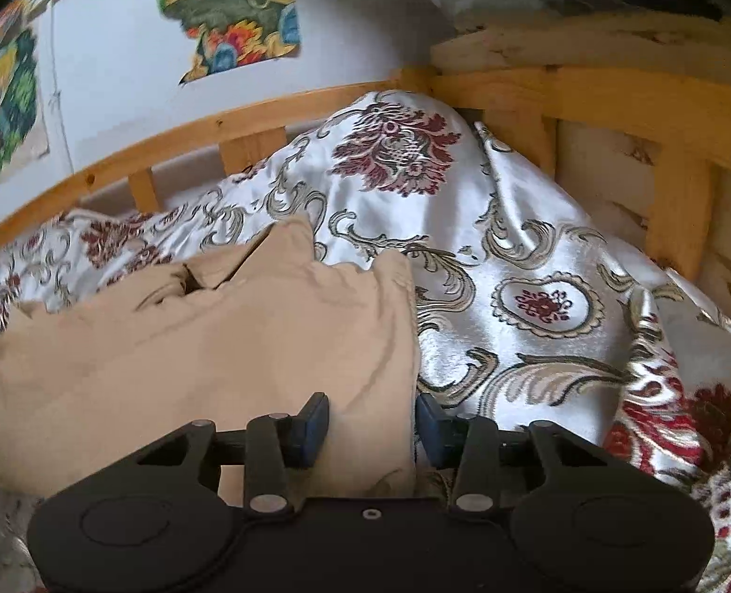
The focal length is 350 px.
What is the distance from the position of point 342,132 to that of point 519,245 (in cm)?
27.9

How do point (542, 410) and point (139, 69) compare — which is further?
point (139, 69)

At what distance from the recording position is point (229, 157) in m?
0.543

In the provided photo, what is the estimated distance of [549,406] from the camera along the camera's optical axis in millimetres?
119

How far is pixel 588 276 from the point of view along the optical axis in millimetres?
189

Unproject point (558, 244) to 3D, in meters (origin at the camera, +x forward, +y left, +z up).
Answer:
(0.230, -0.141, 0.040)

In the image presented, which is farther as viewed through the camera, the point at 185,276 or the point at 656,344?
the point at 185,276

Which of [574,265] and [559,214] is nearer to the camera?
[574,265]

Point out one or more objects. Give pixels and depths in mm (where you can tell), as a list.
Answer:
- tan garment (203, 350)
- floral satin bedspread (532, 228): 259 mm

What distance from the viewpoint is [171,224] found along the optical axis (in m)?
0.481

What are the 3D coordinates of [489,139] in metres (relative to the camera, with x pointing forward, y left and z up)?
(0.343, -0.133, 0.173)

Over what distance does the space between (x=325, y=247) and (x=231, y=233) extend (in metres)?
0.150

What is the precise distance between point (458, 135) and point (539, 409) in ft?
1.192

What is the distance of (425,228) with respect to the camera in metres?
0.309

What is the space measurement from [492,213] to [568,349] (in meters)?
0.203

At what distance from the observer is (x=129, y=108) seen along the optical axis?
1.639 feet

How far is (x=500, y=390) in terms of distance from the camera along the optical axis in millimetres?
137

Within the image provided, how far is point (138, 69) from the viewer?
0.466 metres
